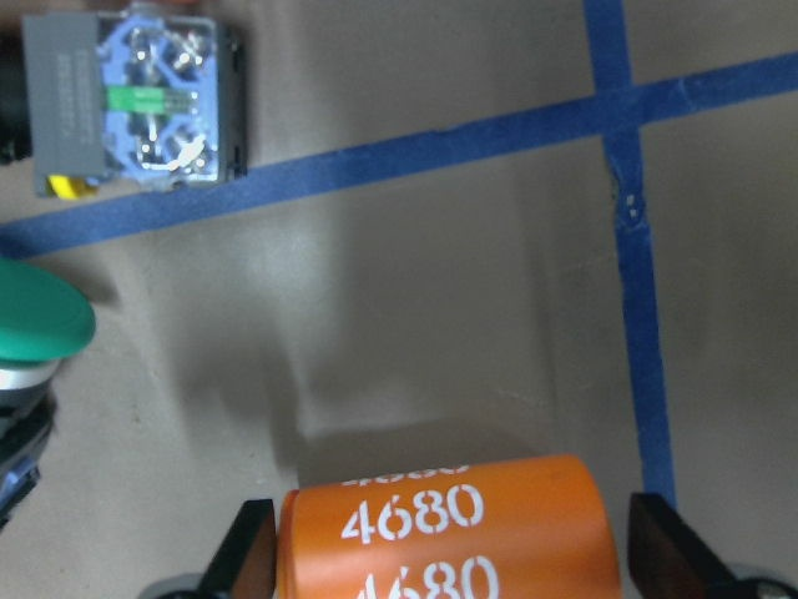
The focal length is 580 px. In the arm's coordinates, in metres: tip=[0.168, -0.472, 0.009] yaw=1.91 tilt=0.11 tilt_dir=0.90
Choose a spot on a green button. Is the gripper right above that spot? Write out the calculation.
Green button: at (45, 315)
Where the gripper would land: (447, 509)
Offset right in the image ≈ -0.095 m
Offset up in the image ≈ 0.060 m
Image right, in the arm's axes = (cos(yaw), sin(yaw)) = (cos(1.91), sin(1.91)) = (-0.333, 0.943)
Image up, in the arm's axes = (-sin(yaw), cos(yaw)) = (-0.943, -0.333)
Move = offset right × image right + offset up × image up = -0.095 × (-0.333, 0.943) + 0.060 × (-0.943, -0.333) = (-0.025, -0.110) m
New position = tip + move = (0.168, -0.472) + (-0.025, -0.110) = (0.143, -0.582) m
Distance to move = √((-0.025)² + (-0.110)²) = 0.113 m
Lined up (within 0.02 m)? 0.113 ≥ 0.02, so no
